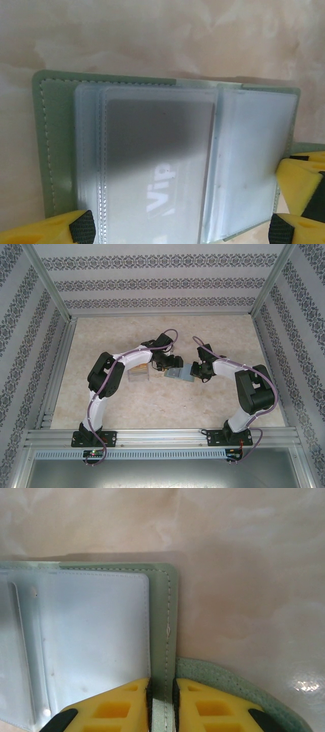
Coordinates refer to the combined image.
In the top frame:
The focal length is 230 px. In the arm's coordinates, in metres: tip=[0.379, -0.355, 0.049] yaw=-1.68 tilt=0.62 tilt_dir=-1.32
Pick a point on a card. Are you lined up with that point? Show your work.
Card: pixel (155, 184)
Spot straight below the gripper: (155, 199)
Gap right in the picture ≈ 0.001 m
Gap up in the picture ≈ 0.008 m
Picture right, in the arm's axes = (cos(yaw), sin(yaw)) = (cos(-1.68), sin(-1.68)) = (-0.109, -0.994)
Picture up, in the arm's axes = (-sin(yaw), cos(yaw)) = (0.994, -0.109)
Move = gap right × picture right + gap up × picture up = 0.001 × (-0.109, -0.994) + 0.008 × (0.994, -0.109) = (0.008, -0.002) m
Target = tip + move = (0.379, -0.355) + (0.008, -0.002) = (0.387, -0.357) m
Distance to move = √(0.008² + (-0.002)²) = 0.008 m
Lined up (within 0.02 m)? 0.008 < 0.02, so yes
